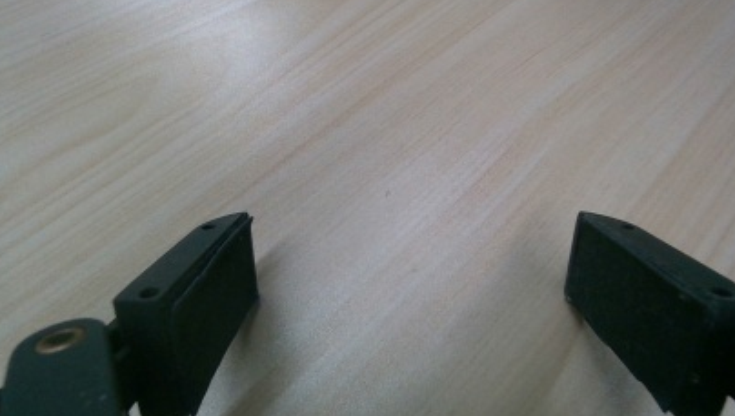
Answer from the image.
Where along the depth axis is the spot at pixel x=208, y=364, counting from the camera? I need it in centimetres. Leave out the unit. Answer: 7.0
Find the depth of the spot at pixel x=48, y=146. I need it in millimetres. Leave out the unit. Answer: 126
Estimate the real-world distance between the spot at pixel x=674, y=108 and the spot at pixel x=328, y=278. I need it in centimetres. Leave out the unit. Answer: 13.0
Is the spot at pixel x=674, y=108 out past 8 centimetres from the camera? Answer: yep
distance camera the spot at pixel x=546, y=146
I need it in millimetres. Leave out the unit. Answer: 125
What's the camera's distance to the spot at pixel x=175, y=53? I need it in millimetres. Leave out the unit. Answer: 147
